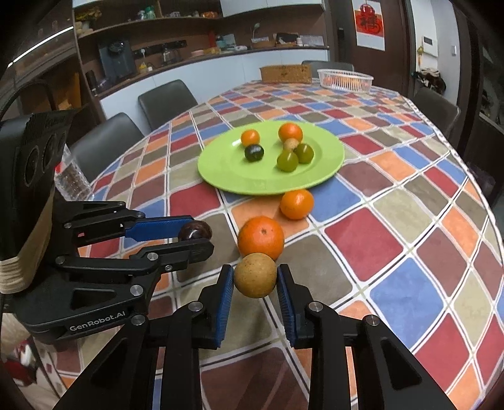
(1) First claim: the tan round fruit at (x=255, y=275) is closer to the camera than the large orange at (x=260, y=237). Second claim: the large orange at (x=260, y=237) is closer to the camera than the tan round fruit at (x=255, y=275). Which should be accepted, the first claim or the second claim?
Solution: the first claim
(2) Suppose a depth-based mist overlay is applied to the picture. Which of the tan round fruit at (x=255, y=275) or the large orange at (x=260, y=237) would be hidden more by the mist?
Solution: the large orange
